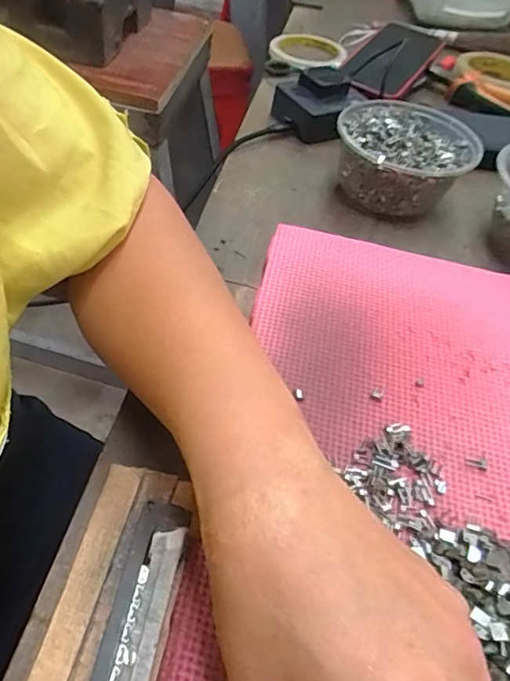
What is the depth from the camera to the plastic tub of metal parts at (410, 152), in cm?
45.8
